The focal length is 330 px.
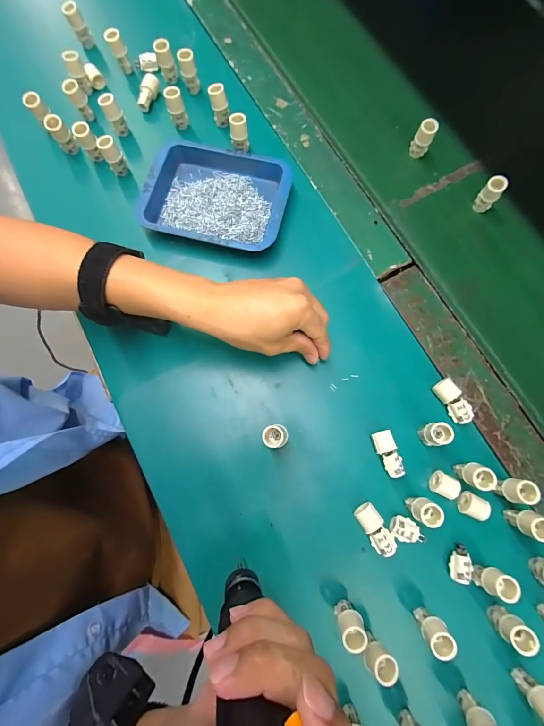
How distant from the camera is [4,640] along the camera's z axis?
220 mm

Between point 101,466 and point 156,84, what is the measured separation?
1.556 ft

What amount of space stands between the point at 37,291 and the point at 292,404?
243 millimetres

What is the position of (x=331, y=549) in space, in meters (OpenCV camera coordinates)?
(0.054, 0.169, 0.300)

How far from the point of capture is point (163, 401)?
1.088 ft

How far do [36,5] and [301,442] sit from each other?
1.190m

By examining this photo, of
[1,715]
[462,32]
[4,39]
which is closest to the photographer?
[1,715]

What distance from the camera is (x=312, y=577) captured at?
294mm

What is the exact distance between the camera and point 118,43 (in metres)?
0.390

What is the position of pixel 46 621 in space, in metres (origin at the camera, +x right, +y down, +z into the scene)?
(-0.174, 0.198, 0.257)

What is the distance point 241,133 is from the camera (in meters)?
0.367

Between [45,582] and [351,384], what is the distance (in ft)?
1.006

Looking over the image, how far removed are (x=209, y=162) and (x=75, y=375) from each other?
361 millimetres

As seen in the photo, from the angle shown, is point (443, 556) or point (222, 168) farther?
point (222, 168)

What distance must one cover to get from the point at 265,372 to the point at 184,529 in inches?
6.48

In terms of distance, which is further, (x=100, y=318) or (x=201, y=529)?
(x=201, y=529)

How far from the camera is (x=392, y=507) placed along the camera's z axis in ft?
1.009

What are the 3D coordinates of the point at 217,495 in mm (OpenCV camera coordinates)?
(-51, 126, 314)

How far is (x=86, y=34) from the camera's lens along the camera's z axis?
1.379 feet

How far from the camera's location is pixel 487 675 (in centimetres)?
28.9

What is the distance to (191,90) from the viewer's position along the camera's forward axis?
16.27 inches

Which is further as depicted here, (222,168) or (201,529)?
(222,168)

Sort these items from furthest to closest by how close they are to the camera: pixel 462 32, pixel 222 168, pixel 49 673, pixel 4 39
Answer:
pixel 4 39 > pixel 462 32 > pixel 222 168 > pixel 49 673
